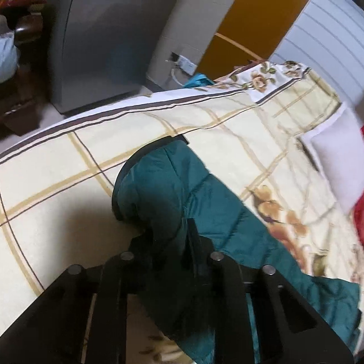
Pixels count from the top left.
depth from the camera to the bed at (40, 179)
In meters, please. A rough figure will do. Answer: approx. 0.11 meters
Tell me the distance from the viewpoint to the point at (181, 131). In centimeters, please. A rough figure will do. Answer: approx. 20 centimeters
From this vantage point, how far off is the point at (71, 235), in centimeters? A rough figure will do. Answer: approx. 10 centimeters
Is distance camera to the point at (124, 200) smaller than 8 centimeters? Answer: no
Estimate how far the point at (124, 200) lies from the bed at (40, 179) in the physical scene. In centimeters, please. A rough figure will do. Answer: approx. 8 centimeters
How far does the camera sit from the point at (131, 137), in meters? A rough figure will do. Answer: approx. 0.18 meters
